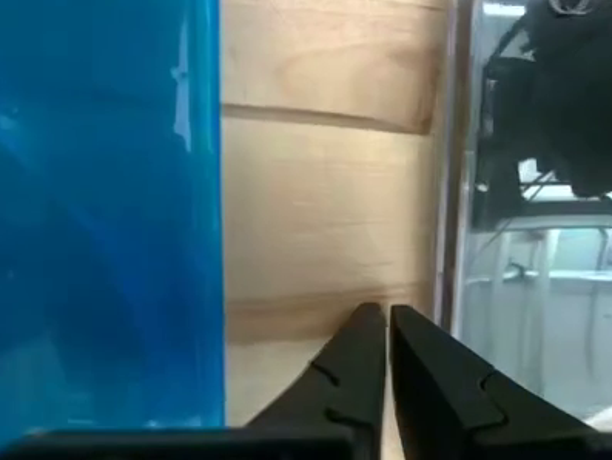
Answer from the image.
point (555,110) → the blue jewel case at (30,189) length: 10.5 cm
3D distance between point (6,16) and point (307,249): 5.9 cm
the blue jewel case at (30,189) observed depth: 7.4 cm
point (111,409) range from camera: 8.7 cm
